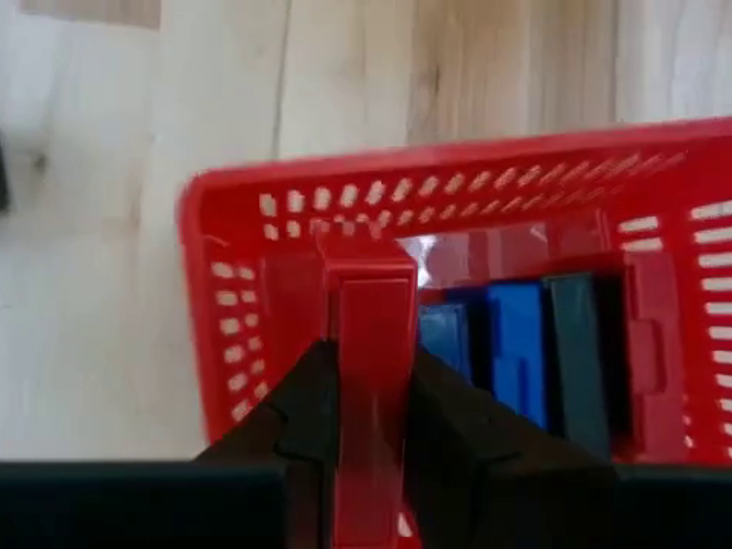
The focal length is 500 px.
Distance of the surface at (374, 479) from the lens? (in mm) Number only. 89
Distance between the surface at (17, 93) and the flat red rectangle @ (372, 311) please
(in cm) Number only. 15.0
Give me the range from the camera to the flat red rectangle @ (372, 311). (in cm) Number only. 8.3
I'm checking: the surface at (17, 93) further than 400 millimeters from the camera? nope
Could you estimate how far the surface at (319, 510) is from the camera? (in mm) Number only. 58
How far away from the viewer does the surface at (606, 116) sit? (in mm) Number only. 190
